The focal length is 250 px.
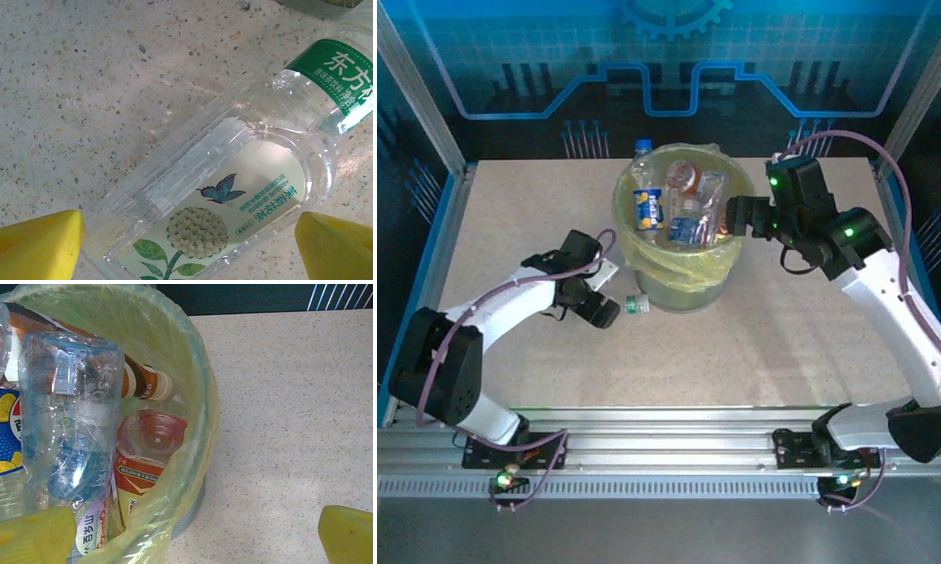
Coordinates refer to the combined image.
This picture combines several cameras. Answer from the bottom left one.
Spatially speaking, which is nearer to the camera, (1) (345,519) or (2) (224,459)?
(1) (345,519)

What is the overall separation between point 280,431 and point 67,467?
0.36 metres

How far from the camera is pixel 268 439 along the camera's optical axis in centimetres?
42.3

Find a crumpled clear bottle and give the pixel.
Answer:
(72, 411)

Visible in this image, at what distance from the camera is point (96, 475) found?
16.4 centimetres

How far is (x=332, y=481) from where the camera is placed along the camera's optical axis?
14.90 inches

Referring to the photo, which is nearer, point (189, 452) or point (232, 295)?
point (189, 452)

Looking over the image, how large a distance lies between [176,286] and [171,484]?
48.9 cm

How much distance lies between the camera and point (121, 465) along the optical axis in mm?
189

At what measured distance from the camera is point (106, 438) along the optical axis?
167mm

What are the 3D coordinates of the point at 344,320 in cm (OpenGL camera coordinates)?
(32.6, 21.2, -49.7)

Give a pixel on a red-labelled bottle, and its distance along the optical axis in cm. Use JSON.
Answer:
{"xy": [144, 462], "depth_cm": 19.1}

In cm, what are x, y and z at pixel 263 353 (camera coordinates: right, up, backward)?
(15.5, 14.3, -49.6)

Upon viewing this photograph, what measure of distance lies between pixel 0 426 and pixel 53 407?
3.96 inches

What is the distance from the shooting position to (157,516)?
127 mm

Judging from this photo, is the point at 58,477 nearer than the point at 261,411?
Yes

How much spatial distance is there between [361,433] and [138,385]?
0.38 metres

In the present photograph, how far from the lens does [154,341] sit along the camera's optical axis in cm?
23.2

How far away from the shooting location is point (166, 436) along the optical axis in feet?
0.69
